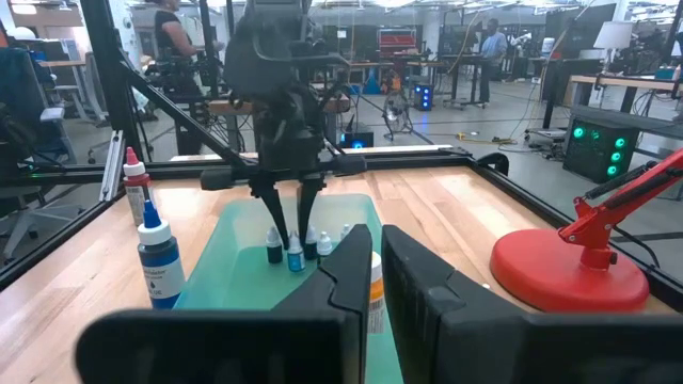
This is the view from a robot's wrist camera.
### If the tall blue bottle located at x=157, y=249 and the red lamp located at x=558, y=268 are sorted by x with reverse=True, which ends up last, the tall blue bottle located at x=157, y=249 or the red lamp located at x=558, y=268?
the tall blue bottle

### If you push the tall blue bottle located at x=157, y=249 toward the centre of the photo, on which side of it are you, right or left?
left

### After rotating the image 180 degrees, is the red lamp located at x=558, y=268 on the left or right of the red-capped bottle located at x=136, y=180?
left

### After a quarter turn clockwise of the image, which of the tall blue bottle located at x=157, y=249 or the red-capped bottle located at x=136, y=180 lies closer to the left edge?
the tall blue bottle

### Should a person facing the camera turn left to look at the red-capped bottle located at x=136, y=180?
no

